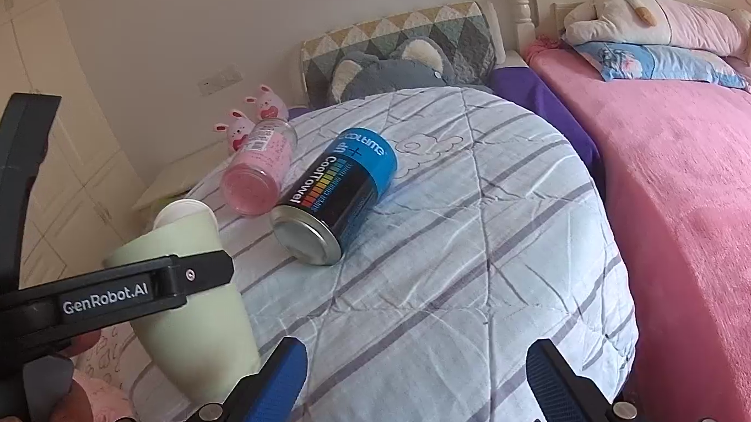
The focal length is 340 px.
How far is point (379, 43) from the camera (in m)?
0.975
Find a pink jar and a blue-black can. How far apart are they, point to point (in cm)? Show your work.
Pink jar: at (254, 177), depth ≈ 31.5 cm
Blue-black can: at (318, 217), depth ≈ 22.5 cm
Gap in the image plane ≈ 11.2 cm
Depth gap = 31.5 - 22.5 = 9.0 cm
Straight-line distance = sqrt(gap in the image plane^2 + depth gap^2) = sqrt(11.2^2 + 9.0^2) = 14.4 cm
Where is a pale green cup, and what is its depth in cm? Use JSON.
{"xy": [201, 344], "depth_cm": 15.1}
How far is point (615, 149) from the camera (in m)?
0.541
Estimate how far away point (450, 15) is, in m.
0.933
